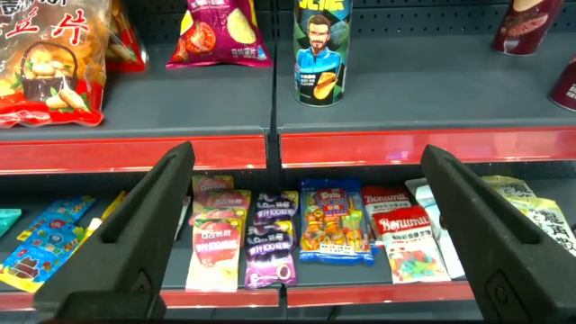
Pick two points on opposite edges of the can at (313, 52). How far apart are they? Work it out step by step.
Actual size ≈ 6.1 cm
Opposite edges: (294, 51), (346, 54)
Size in pixels = √((346 - 294)² + (54 - 51)²) = 52 px
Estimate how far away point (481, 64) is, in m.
0.468
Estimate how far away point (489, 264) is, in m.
0.084
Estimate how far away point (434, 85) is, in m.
0.416
